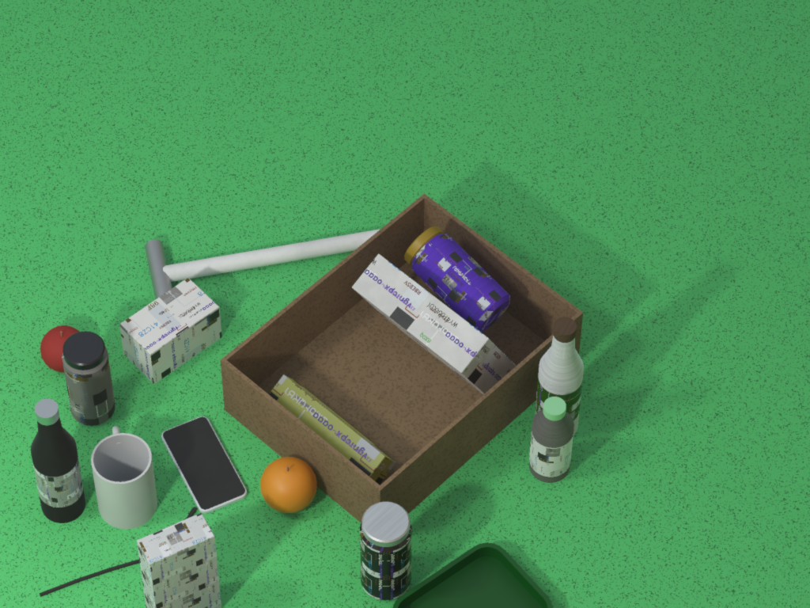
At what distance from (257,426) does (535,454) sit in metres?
0.38

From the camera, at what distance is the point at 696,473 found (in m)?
3.71

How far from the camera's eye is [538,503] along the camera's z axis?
12.060ft

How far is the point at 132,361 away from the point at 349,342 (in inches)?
12.02

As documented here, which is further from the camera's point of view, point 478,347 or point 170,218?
point 170,218

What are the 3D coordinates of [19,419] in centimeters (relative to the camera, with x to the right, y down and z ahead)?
(-53.3, 16.0, 375.0)

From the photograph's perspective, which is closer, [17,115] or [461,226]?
[461,226]

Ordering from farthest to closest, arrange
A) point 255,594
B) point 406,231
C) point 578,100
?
point 578,100 → point 406,231 → point 255,594

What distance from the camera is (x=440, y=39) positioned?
164.21 inches

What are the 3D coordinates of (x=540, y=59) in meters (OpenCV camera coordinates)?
(0.207, -0.373, 4.148)

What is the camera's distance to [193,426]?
12.258 feet

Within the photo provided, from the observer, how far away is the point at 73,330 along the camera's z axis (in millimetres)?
3773

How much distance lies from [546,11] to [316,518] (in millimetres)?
983

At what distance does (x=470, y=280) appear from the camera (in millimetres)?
3719

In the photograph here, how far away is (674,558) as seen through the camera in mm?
3626

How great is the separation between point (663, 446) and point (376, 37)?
84.9cm

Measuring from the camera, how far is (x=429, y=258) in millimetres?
3733
